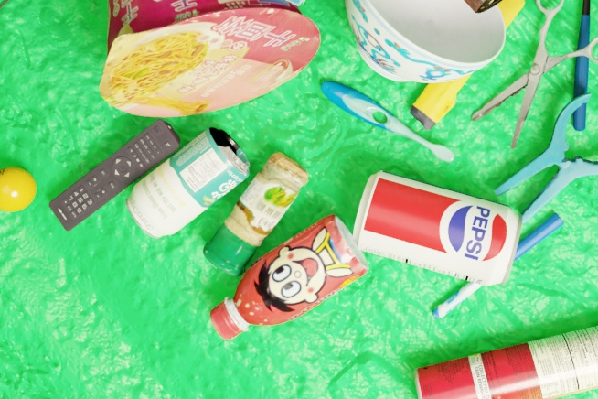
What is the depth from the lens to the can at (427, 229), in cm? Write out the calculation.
Edge pixels: (358, 208), (515, 252)
Actual size across the view ≈ 13.9 cm
Size in pixels = sqrt((515 - 358)^2 + (252 - 208)^2) = 163 px
Focal length ≈ 840 px
Distance = focal length * actual size / size in pixels = 840 * 13.9 / 163 = 71.6 cm
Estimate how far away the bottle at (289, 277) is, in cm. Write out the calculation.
Edge pixels: (214, 328), (353, 239)
Actual size across the view ≈ 14.3 cm
Size in pixels = sqrt((353 - 214)^2 + (328 - 239)^2) = 165 px
Distance = focal length * actual size / size in pixels = 840 * 14.3 / 165 = 72.8 cm
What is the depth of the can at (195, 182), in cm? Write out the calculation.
Edge pixels: (137, 224), (239, 146)
Actual size across the view ≈ 11.2 cm
Size in pixels = sqrt((239 - 137)^2 + (224 - 146)^2) = 128 px
Distance = focal length * actual size / size in pixels = 840 * 11.2 / 128 = 73.5 cm
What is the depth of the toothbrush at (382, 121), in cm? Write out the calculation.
Edge pixels: (322, 83), (451, 160)
Actual size across the view ≈ 13.4 cm
Size in pixels = sqrt((451 - 322)^2 + (160 - 83)^2) = 150 px
Distance = focal length * actual size / size in pixels = 840 * 13.4 / 150 = 75.0 cm
